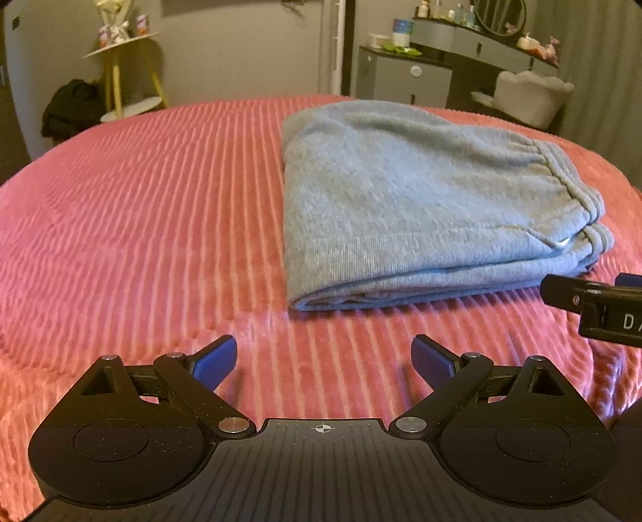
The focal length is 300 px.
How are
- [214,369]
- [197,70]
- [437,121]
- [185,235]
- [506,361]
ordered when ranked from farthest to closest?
[197,70], [437,121], [185,235], [506,361], [214,369]

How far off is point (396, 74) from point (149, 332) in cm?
150.3

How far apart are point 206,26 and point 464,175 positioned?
71.60 inches

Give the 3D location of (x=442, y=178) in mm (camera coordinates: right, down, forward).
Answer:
(112, -83, 259)

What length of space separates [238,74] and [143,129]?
143.3 centimetres

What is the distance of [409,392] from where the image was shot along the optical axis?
0.507ft

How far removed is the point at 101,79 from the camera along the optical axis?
3.944 ft

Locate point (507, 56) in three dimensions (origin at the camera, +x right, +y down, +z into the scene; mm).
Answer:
(999, -1145, 1098)

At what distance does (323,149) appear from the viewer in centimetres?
24.4

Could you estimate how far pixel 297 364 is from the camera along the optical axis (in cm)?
16.3

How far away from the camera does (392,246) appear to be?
0.171 metres

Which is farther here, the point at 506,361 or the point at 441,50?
the point at 441,50

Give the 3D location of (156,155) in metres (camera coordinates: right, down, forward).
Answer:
(-0.218, -0.147, 0.332)

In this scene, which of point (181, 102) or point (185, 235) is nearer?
point (185, 235)

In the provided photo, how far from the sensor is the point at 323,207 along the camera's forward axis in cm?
19.9

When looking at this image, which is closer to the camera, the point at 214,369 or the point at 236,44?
the point at 214,369

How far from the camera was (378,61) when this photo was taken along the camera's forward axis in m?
1.163

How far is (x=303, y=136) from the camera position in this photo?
10.41 inches

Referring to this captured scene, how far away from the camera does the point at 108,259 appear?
0.205 m

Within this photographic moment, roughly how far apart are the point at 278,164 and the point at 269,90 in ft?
5.342

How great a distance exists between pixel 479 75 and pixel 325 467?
72.31 inches

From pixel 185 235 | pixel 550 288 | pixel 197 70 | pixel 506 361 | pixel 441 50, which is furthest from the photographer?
pixel 197 70

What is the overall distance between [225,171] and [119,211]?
0.121 m
